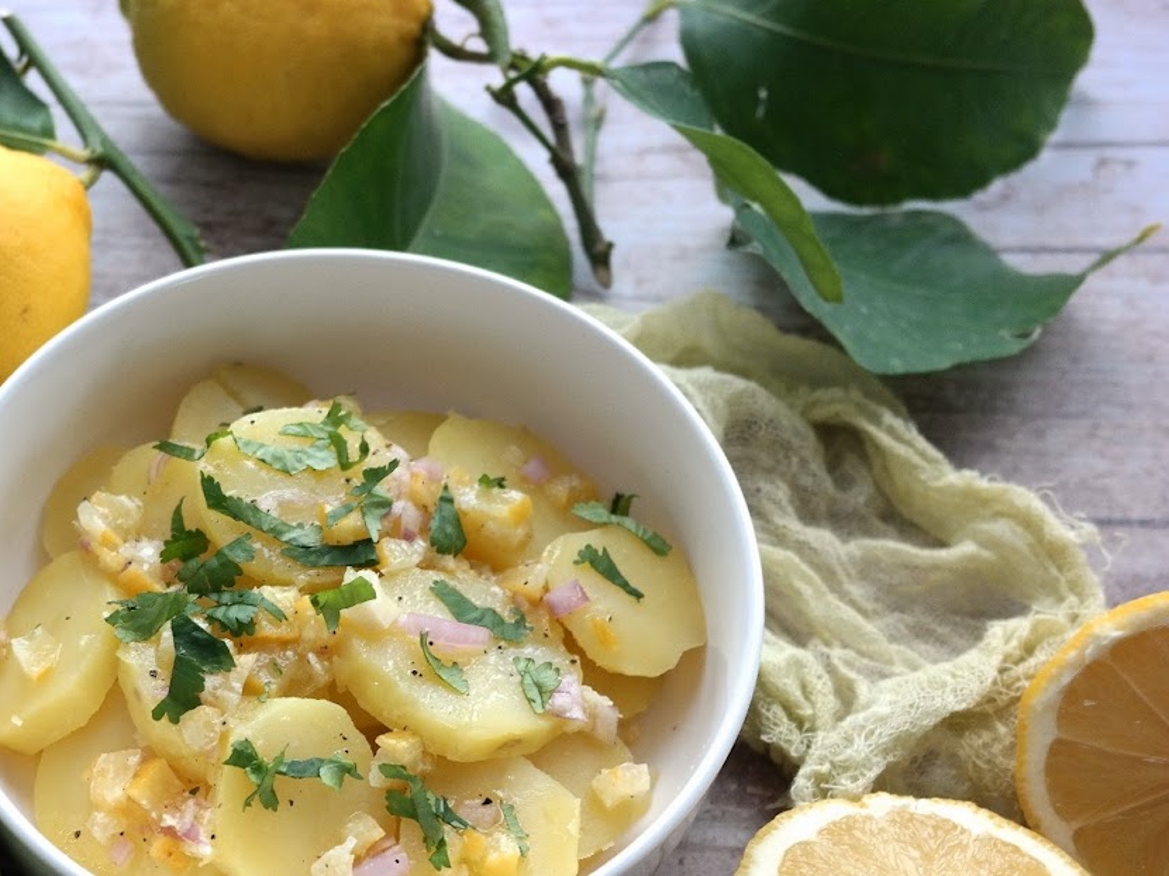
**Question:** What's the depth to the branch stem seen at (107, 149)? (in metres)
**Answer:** About 0.546 metres.

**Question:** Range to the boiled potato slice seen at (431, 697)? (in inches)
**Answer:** About 16.5 inches.

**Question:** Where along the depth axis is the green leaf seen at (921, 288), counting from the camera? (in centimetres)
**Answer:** About 54.1 centimetres.

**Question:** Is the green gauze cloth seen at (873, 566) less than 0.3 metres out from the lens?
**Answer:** Nope.

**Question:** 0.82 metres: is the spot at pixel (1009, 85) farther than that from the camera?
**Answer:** Nope.

